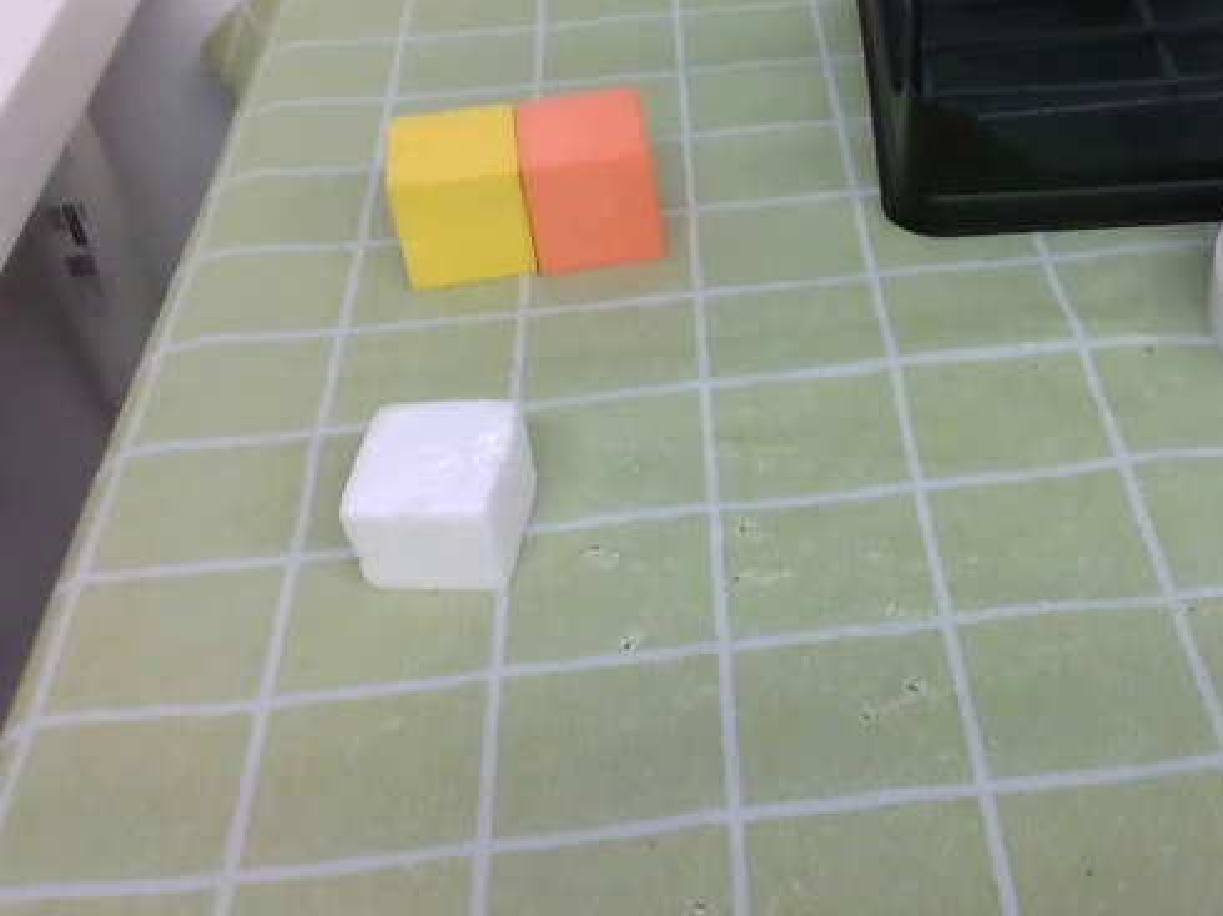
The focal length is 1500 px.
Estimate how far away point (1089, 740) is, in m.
0.309
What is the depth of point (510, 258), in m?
0.443
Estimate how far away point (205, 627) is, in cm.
34.8
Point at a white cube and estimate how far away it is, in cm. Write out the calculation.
Location: (440, 495)
Opposite edges: (343, 495), (535, 495)
Size in pixels = 535 - 343 = 192 px
Physical size ≈ 4.5 cm
Distance = focal length * physical size / size in pixels = 1500 * 4.5 / 192 = 35.2 cm
